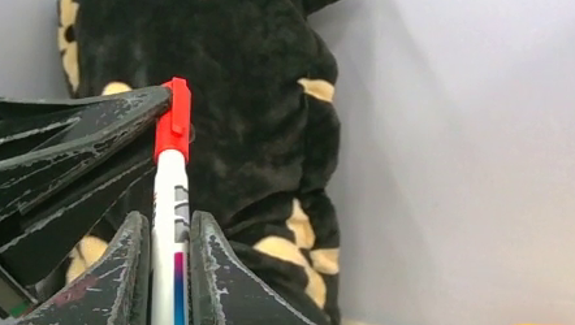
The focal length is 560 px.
Report the depth value at pixel (130, 282). Roughly is fine.
That's 9 cm.

So which is further, pixel (358, 56) or pixel (186, 229)?
The farther one is pixel (358, 56).

So how far is pixel (53, 160) from pixel (462, 152)? Roughly is fine.
About 63 cm, straight-line.

Give me the range from the camera to pixel (112, 195). Roughly is fine.
About 19 cm.

Quick one: pixel (462, 152) nearer the lens than pixel (53, 160)?
nope

If I'm looking through this camera, how far away is pixel (496, 116)? Roughly is fine.
Somewhere near 72 cm.

